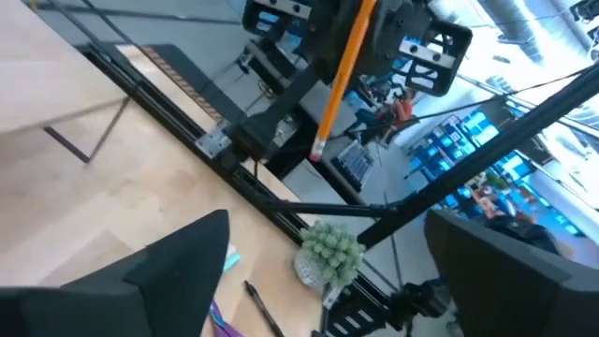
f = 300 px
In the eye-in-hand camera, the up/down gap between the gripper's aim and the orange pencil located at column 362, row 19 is 7.9 centimetres up.
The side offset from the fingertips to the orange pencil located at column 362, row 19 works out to 2.5 centimetres to the right.
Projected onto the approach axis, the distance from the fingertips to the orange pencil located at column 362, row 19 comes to 10.1 centimetres.
